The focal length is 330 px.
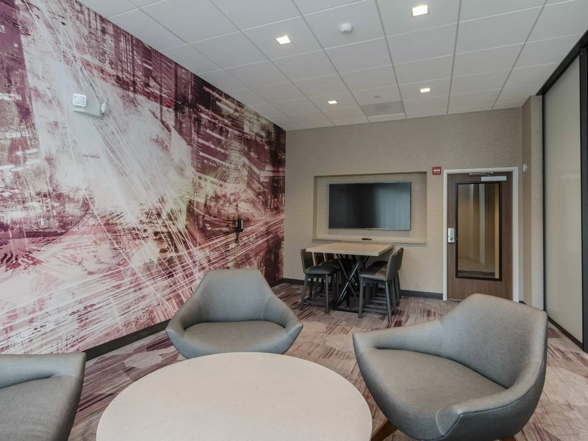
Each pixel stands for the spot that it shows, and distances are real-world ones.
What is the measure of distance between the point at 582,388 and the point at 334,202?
4.40m

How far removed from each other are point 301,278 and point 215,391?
5094mm

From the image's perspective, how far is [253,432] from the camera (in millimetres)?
1144

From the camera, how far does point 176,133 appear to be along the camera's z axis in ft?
12.6

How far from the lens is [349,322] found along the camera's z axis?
13.6 feet

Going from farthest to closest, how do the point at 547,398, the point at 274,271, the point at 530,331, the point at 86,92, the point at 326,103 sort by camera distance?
the point at 274,271 > the point at 326,103 > the point at 86,92 > the point at 547,398 > the point at 530,331

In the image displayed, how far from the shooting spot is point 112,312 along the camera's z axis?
3057mm

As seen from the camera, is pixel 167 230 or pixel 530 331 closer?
pixel 530 331

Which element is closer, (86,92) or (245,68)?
(86,92)

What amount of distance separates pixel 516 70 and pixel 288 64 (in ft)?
8.58

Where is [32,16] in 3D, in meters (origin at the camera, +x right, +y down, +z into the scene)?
(-1.95, -1.52, 2.43)

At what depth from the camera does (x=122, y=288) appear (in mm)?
3166

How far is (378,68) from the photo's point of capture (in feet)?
12.8

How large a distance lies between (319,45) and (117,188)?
245 cm

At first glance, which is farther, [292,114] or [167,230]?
[292,114]

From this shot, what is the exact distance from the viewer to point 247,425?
46.7 inches

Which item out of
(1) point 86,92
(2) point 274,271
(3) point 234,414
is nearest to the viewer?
(3) point 234,414

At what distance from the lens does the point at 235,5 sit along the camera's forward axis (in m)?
2.79

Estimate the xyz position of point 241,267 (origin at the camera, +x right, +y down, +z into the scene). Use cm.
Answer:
(-82, 73, 518)

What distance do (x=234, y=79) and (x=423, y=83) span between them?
242cm

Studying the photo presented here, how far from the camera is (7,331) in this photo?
229 centimetres

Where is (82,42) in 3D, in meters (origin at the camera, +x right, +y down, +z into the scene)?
(-1.80, -1.52, 2.78)

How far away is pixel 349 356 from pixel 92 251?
2475 millimetres
